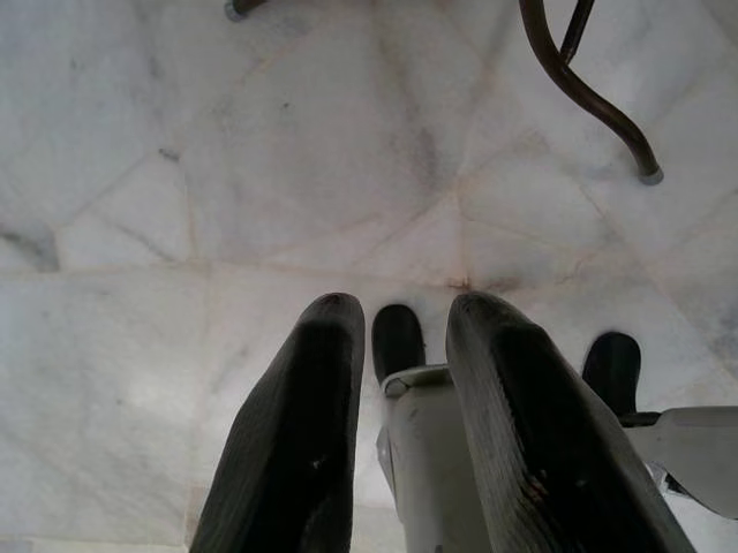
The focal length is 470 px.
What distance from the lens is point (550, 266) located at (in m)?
0.647

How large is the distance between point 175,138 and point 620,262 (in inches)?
25.58

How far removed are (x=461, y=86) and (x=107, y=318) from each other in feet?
1.960

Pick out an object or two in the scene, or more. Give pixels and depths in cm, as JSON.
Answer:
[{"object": "floor", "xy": [174, 173], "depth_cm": 66.0}]

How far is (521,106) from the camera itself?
653 mm

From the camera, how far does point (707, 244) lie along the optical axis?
2.112ft

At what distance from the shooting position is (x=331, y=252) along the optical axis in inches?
25.64

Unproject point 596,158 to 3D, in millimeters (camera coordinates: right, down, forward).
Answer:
(315, -167, 649)

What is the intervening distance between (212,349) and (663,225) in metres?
0.652

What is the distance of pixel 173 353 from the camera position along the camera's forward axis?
2.144ft

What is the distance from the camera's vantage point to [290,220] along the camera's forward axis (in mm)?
654

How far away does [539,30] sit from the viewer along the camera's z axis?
46.3 cm

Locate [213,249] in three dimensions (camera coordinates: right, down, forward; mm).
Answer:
(-221, -39, 655)

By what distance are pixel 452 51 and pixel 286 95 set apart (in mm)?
243

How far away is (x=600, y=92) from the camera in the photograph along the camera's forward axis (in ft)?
2.133
